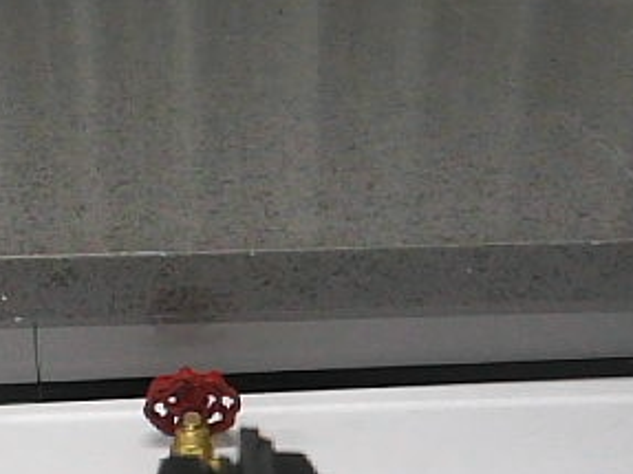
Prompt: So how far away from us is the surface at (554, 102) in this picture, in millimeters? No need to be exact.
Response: 820 millimeters

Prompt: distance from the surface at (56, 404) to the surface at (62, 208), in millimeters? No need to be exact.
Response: 115 millimeters

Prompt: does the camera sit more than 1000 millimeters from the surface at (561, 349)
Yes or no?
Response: no

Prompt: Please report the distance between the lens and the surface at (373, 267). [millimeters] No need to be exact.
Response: 599 millimeters

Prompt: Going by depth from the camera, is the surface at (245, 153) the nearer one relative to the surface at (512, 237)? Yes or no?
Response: no

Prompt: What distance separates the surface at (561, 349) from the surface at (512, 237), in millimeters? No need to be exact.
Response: 85 millimeters

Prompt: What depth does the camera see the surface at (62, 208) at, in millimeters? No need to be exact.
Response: 626 millimeters

